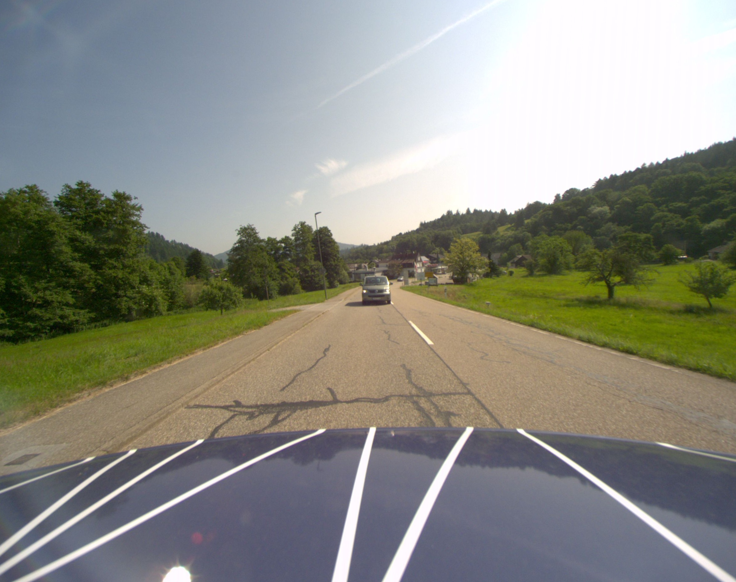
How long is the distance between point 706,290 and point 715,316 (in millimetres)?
3996

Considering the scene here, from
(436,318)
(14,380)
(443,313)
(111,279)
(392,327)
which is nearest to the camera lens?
(14,380)

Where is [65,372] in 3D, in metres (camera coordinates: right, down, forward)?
(-5.43, 1.45, 5.32)

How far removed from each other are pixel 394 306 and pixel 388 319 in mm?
6205

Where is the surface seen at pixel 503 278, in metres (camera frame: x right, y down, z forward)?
(37.27, -3.54, 77.63)

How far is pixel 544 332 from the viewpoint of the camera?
8.96 m

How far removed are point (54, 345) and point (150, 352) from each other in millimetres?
33442

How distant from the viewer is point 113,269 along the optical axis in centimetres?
3883

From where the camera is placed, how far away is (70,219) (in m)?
36.3

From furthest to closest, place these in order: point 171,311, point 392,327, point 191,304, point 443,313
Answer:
1. point 191,304
2. point 171,311
3. point 443,313
4. point 392,327

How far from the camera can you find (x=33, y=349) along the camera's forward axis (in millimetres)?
27375

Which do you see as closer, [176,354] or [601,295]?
[176,354]

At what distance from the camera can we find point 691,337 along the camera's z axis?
62.2 feet

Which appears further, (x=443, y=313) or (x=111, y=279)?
(x=111, y=279)

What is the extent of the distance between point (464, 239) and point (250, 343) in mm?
63702

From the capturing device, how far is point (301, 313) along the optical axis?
15813 mm

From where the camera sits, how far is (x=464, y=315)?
45.8 ft

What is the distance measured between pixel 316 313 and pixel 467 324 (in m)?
7.61

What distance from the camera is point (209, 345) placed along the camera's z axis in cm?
754

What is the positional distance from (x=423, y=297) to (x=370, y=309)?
41.5 ft

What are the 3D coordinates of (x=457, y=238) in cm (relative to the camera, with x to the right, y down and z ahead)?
(2082, -1214, 6581)

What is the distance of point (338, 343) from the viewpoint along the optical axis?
7.96 metres

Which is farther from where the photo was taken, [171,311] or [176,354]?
[171,311]
